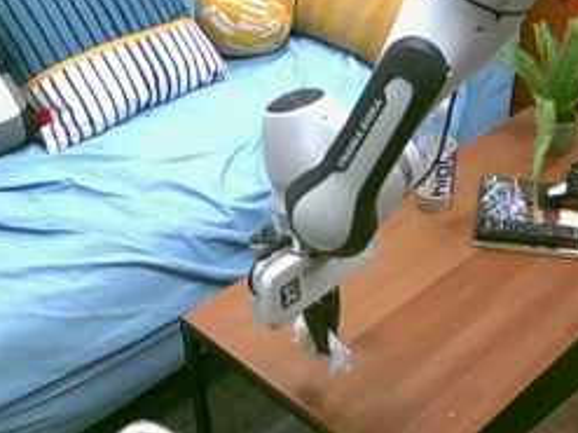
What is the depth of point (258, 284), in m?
1.039
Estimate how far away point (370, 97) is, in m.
0.857
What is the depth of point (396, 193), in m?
0.961
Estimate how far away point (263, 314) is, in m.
1.049
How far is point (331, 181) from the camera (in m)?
0.898
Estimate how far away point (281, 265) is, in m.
1.047
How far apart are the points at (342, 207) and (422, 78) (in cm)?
15.1
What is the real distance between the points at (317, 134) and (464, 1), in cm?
24.5
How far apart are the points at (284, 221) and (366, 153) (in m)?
0.200
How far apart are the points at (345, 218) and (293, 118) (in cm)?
14.2
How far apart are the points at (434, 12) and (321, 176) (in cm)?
18.9
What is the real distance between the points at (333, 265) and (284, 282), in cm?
8.1
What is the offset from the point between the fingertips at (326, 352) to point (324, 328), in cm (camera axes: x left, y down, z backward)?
0.1, -3.4, 3.5
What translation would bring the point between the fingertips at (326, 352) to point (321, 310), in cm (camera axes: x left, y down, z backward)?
0.4, -5.8, 4.8
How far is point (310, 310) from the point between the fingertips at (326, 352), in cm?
8.7
